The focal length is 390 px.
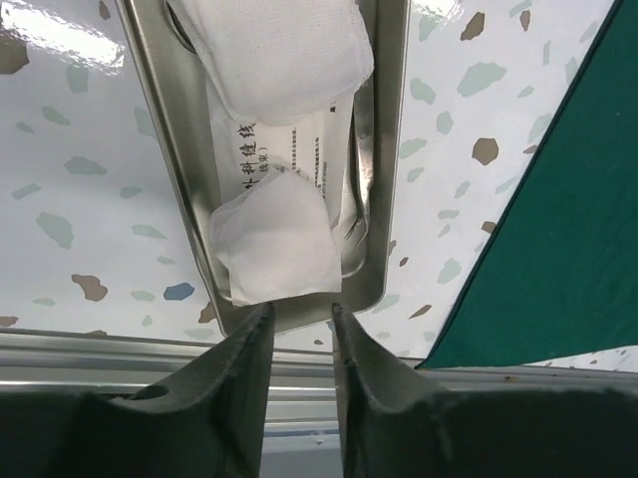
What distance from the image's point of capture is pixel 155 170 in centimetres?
16.3

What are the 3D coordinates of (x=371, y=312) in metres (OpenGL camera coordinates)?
(0.031, -0.047, -0.263)

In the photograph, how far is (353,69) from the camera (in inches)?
4.98

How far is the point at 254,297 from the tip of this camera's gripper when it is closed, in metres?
0.056

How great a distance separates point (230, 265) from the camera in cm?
17.5

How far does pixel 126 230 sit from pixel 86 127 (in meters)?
0.048

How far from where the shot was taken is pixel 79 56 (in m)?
0.131

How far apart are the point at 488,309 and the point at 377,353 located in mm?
236

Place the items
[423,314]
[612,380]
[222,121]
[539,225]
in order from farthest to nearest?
[612,380] > [423,314] > [539,225] > [222,121]

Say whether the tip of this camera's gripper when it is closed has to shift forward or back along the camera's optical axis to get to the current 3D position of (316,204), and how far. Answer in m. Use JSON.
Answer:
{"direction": "forward", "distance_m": 0.023}

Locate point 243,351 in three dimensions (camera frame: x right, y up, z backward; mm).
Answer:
(-20, -27, -96)

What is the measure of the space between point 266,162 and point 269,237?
3.2cm

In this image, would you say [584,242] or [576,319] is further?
[576,319]

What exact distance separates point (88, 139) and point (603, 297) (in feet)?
1.316

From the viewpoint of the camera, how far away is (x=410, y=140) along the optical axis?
7.47 inches

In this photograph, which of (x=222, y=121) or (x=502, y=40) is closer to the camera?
(x=222, y=121)

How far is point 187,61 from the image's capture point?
0.142m

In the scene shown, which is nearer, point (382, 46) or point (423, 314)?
point (382, 46)

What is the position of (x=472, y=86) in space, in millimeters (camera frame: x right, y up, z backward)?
(69, 73, -181)

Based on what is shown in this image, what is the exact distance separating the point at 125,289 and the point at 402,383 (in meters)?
0.167

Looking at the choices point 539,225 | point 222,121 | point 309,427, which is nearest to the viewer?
point 222,121

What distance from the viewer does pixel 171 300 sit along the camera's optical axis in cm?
20.7

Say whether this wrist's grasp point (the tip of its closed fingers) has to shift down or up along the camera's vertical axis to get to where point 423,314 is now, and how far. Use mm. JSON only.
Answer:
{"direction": "down", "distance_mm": 28}

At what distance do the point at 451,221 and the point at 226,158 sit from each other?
13.9 cm

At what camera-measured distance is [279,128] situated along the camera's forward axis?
0.154m

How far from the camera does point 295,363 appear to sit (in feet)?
0.909

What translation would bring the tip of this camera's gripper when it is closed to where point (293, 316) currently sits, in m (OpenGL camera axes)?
(-0.009, -0.016, -0.064)
